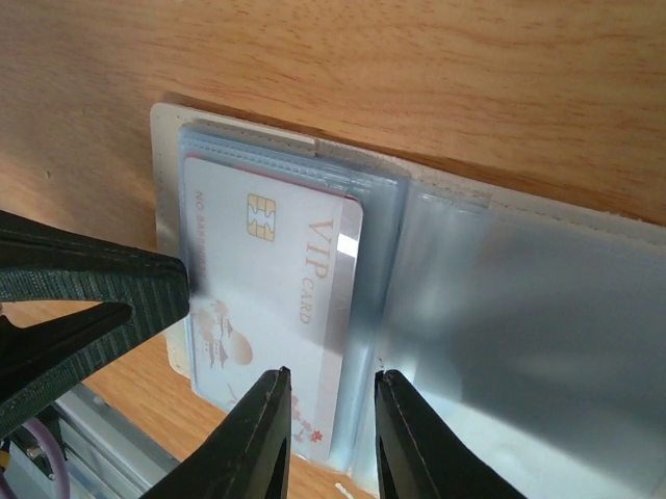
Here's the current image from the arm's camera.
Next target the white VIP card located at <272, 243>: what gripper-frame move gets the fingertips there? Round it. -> Left: 0.02 metres, up: 0.03 metres, forward: 0.02 metres
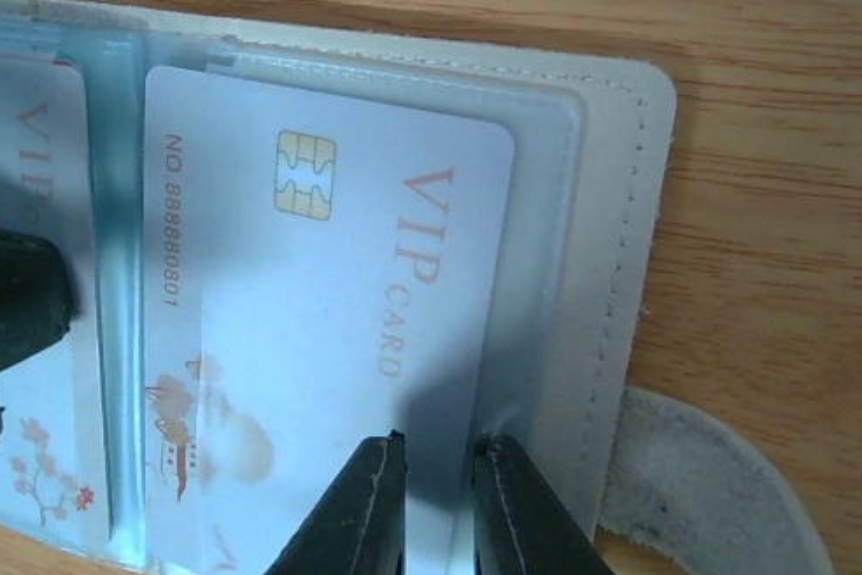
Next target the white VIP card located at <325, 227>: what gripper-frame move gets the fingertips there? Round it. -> Left: 0.02 metres, up: 0.03 metres, forward: 0.01 metres
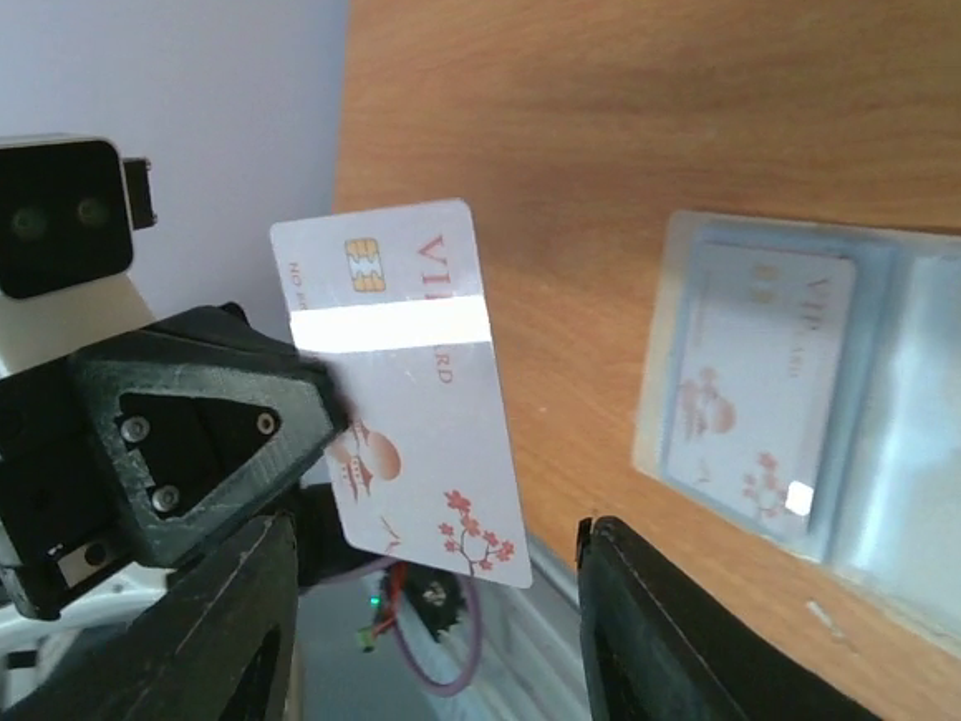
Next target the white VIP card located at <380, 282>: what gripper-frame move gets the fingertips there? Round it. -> Left: 0.01 metres, up: 0.02 metres, forward: 0.05 metres
